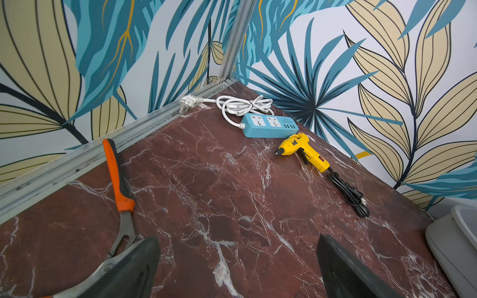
Taking the gripper as zero, is the yellow glue gun's sideways error toward the camera's right or left?
Answer: right
From the wrist camera's view, if the gripper slides right, is it moving toward or away from the blue power strip?
Answer: toward
